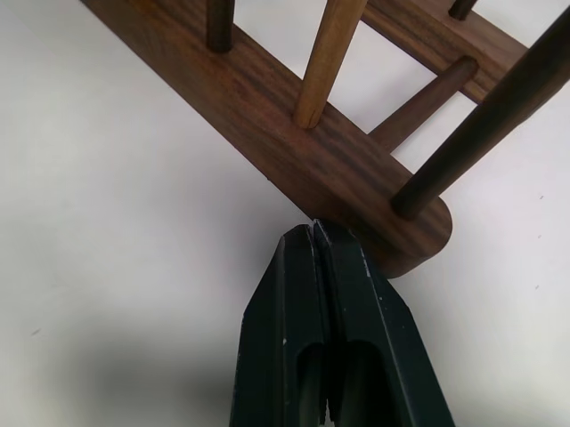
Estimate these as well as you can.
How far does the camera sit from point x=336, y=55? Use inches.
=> 3.3
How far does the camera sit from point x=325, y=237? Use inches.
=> 3.3
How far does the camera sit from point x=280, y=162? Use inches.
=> 4.1
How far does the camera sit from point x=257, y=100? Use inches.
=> 4.1
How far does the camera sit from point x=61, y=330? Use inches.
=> 3.4
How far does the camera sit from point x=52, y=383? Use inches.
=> 3.1
